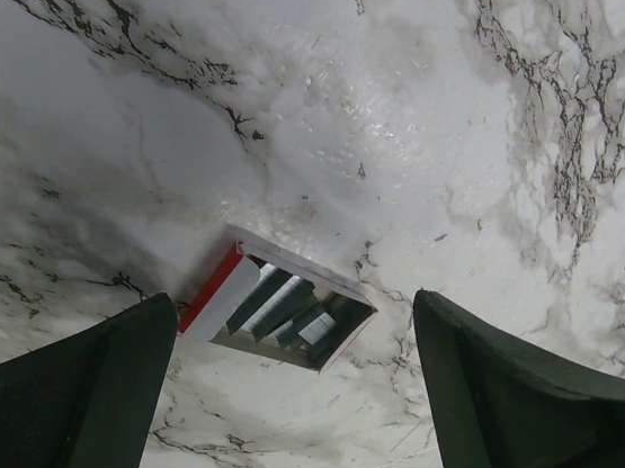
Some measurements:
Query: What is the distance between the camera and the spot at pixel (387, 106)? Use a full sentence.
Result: Along the camera's viewing axis, the spot at pixel (387, 106) is 14.7 centimetres out.
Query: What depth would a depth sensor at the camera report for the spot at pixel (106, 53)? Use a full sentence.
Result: The depth of the spot at pixel (106, 53) is 11.1 centimetres.
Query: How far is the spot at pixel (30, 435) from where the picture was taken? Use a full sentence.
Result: The camera is separated from the spot at pixel (30, 435) by 7.1 centimetres.
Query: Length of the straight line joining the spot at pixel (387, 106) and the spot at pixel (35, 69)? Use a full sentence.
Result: The Euclidean distance from the spot at pixel (387, 106) to the spot at pixel (35, 69) measures 10.1 centimetres.
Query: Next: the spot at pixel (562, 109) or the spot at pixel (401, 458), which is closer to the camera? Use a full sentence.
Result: Comparing how far the spot at pixel (562, 109) and the spot at pixel (401, 458) are from the camera, the nearer is the spot at pixel (562, 109).
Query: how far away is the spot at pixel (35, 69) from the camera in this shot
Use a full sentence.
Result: In camera coordinates, the spot at pixel (35, 69) has a depth of 10.8 centimetres.
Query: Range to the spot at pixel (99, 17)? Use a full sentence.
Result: The z-distance from the camera to the spot at pixel (99, 17) is 10.7 centimetres.
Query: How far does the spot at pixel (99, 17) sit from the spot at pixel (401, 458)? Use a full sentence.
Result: The 3D distance between the spot at pixel (401, 458) and the spot at pixel (99, 17) comes to 29.9 centimetres.
